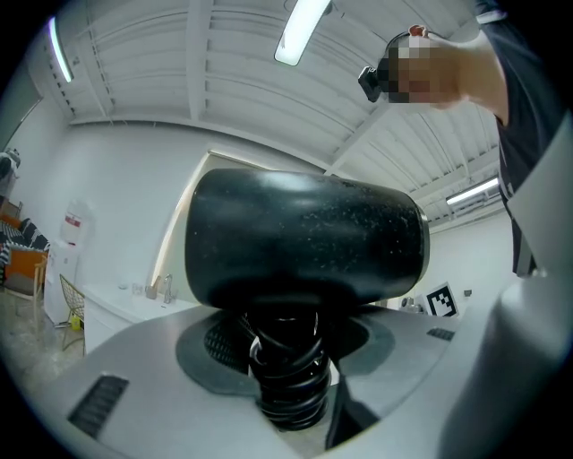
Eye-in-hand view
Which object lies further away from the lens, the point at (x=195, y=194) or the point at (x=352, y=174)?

The point at (x=352, y=174).

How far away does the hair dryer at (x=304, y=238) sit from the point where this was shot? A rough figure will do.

~6cm.

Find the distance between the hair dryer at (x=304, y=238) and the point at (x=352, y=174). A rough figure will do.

~241cm.

